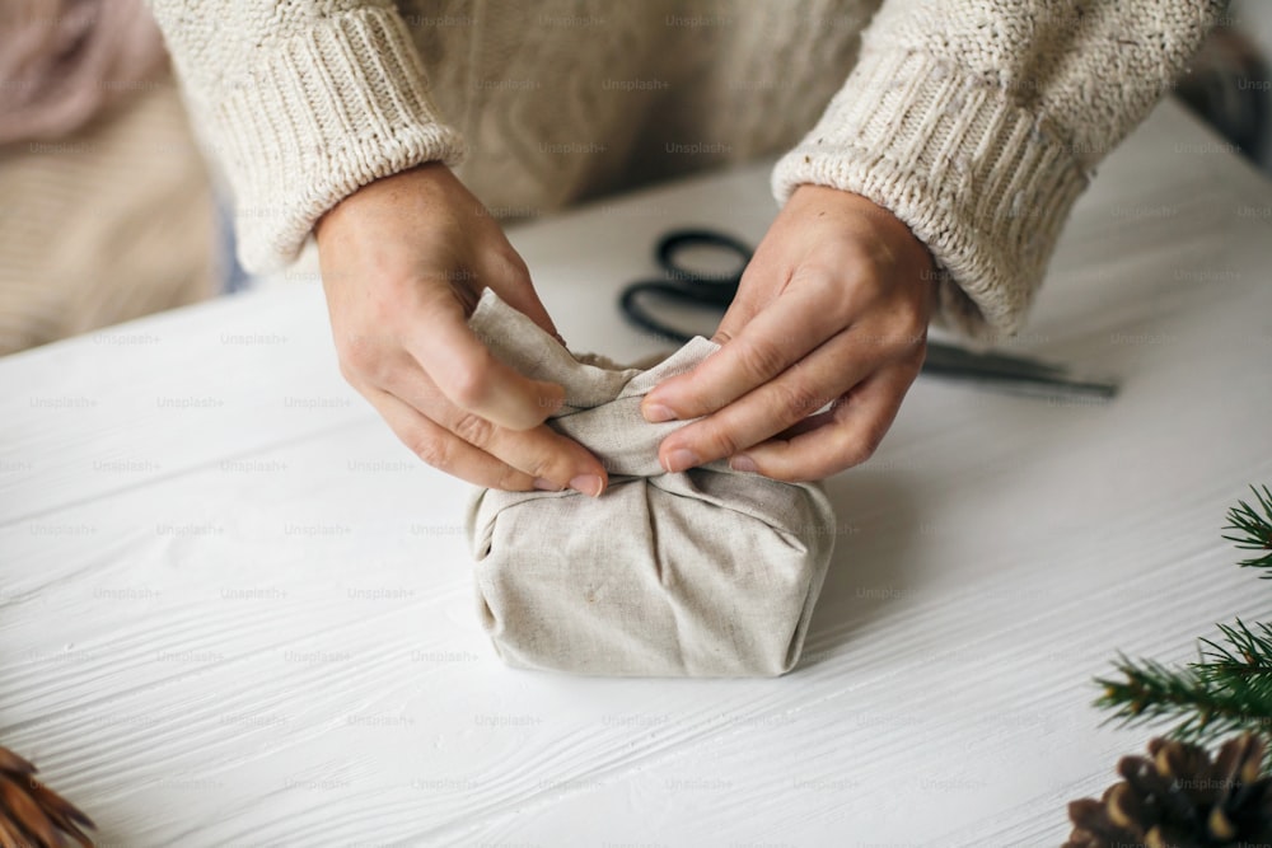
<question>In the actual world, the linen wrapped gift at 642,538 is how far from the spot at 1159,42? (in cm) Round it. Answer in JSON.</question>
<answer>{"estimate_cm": 25}</answer>
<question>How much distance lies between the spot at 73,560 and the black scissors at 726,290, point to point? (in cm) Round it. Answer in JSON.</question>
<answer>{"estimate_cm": 27}</answer>
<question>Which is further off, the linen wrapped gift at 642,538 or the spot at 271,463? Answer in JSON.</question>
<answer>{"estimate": "spot at 271,463"}</answer>
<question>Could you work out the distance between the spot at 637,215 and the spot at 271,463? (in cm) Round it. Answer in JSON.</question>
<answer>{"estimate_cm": 19}</answer>
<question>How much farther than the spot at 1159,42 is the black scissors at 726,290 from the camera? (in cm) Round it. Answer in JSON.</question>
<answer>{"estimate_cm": 8}</answer>
